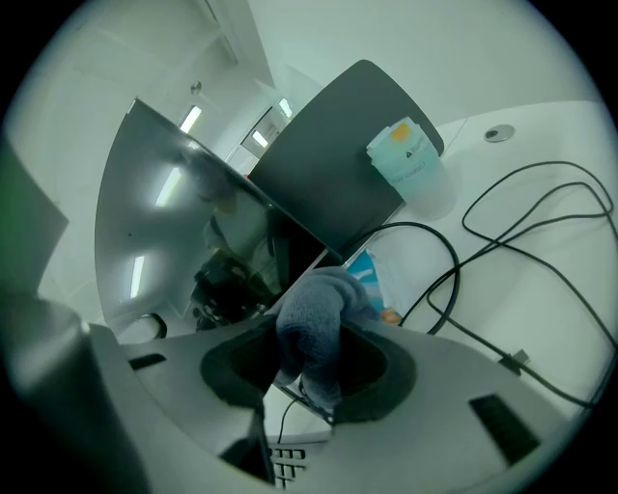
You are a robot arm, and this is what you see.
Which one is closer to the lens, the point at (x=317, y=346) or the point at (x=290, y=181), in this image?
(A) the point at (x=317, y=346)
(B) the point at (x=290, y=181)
A
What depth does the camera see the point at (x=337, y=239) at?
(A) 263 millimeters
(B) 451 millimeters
A
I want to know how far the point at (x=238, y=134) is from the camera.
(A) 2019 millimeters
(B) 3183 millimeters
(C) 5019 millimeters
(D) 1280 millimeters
A
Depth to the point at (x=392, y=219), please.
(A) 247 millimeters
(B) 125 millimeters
A
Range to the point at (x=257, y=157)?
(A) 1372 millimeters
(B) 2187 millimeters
B
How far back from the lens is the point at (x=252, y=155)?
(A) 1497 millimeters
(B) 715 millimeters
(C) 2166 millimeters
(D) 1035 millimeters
C
